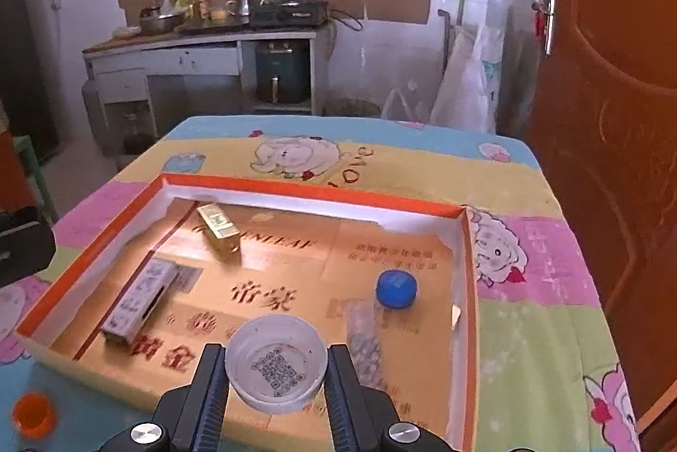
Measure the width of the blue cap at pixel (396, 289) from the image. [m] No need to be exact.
About 0.03 metres.
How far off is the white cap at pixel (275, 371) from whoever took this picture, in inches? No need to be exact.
I'd estimate 5 inches.
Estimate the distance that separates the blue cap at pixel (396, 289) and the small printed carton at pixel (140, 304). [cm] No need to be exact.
Straight line: 18 centimetres.
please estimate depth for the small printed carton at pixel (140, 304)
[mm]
Roughly 281 millimetres.
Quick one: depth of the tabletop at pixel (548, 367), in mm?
227 millimetres or so.
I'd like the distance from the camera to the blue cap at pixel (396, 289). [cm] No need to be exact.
The camera is 28 centimetres from the blue cap at pixel (396, 289).
